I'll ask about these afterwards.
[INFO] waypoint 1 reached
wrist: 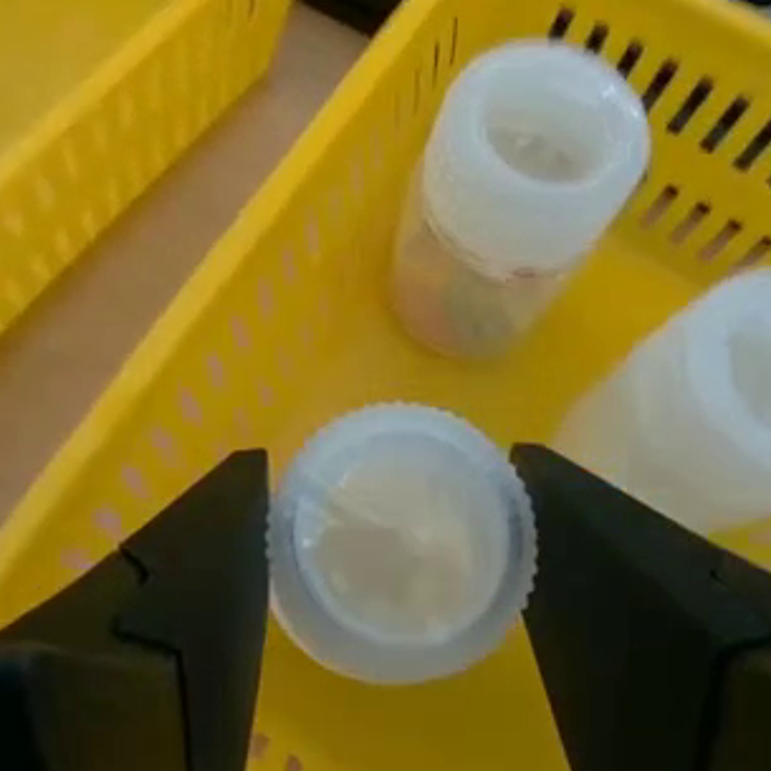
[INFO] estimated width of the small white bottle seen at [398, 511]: 2.9 cm
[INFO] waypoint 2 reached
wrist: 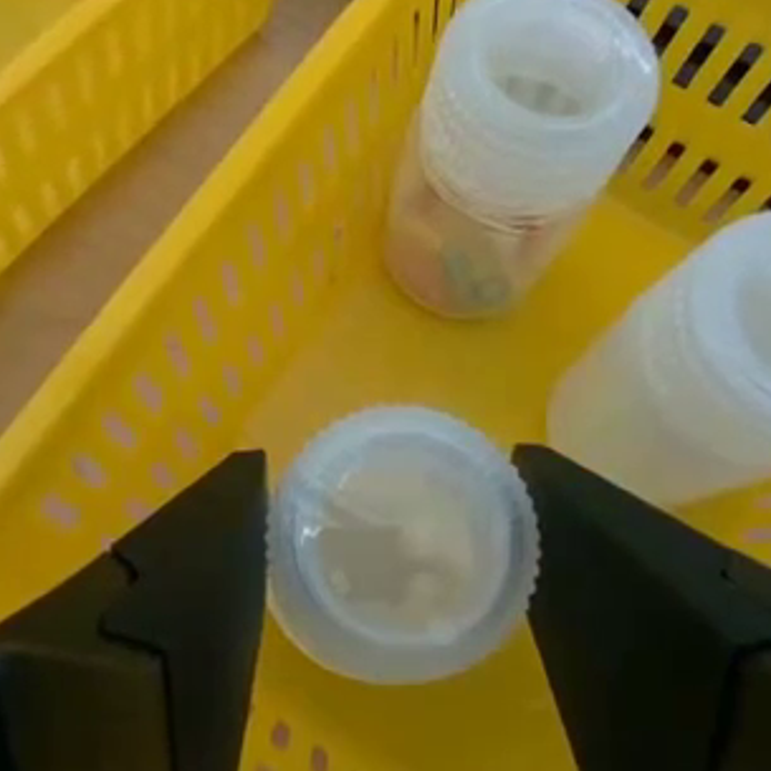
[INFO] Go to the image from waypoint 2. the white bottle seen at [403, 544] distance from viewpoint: 8.2 cm
